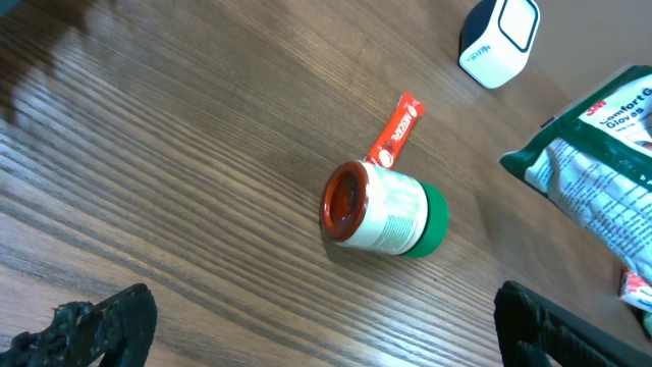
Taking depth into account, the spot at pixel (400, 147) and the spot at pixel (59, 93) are 281 mm apart.
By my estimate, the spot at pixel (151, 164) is 218 mm from the camera.
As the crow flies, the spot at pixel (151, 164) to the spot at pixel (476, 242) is 341 mm.
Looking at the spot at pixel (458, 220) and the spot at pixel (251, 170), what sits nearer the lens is the spot at pixel (251, 170).
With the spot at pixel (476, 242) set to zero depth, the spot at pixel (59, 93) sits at -178 mm.
